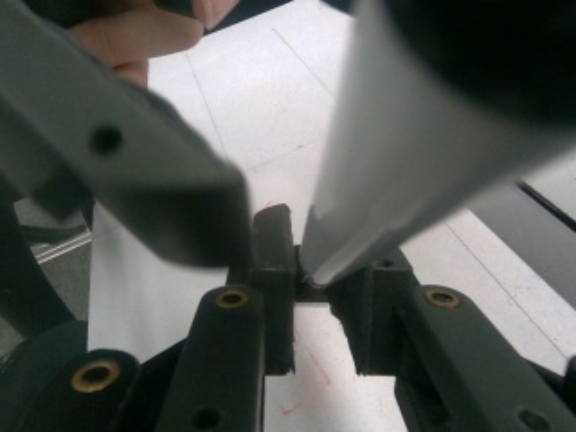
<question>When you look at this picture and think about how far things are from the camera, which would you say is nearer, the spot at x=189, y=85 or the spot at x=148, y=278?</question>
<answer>I'd say the spot at x=148, y=278.</answer>
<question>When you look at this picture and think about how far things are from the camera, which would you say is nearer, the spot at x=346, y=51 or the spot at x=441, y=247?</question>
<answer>I'd say the spot at x=441, y=247.</answer>
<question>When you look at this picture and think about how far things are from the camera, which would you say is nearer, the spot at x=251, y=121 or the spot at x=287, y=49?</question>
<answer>I'd say the spot at x=251, y=121.</answer>
